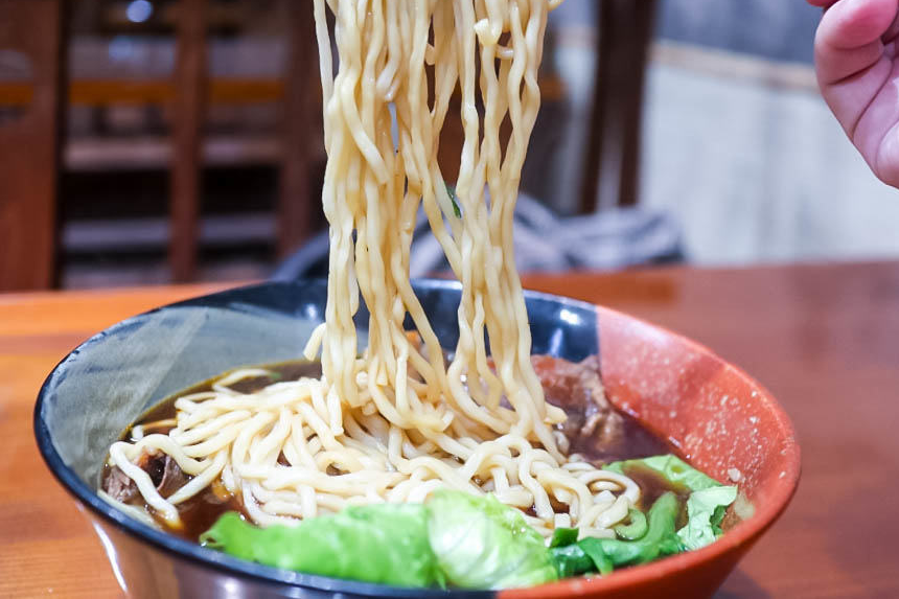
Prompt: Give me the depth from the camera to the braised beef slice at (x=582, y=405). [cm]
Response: 44.8

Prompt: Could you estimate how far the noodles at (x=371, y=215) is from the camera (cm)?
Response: 41.5

